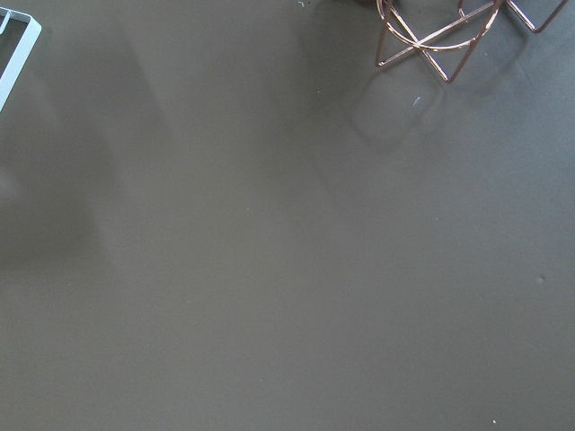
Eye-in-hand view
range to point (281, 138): 13.7 in
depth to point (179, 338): 12.5 in
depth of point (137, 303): 12.9 in
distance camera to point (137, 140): 14.0 in
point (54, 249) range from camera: 13.4 in
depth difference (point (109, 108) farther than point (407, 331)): 2.2 in
